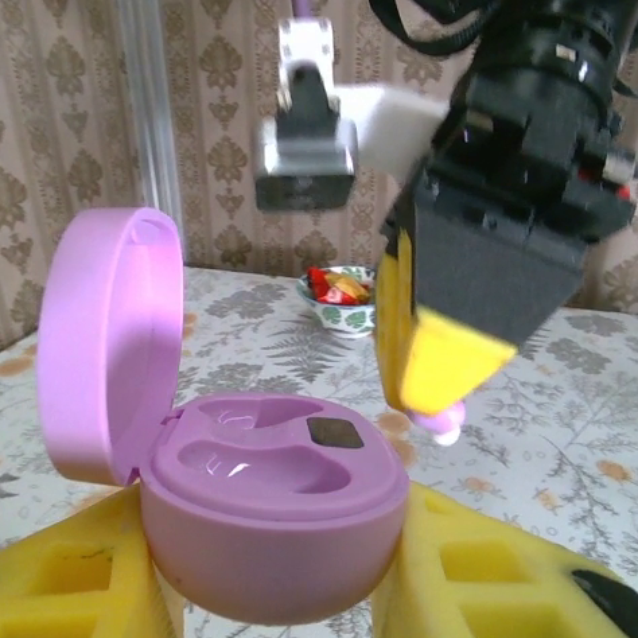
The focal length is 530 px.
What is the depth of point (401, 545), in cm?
6.8
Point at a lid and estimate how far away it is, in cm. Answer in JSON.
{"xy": [94, 391], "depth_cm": 6.0}
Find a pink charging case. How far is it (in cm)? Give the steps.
Pixel: (273, 494)
Edges: (48, 277), (362, 597)
Apparent span = sqrt((362 - 48)^2 + (597 - 277)^2) = 448 px
Physical span ≈ 5.6 cm
Distance from the camera = focal length * physical span / apparent span = 530 * 5.6 / 448 = 6.6 cm
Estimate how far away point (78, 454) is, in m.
0.065
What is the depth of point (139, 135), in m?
0.805
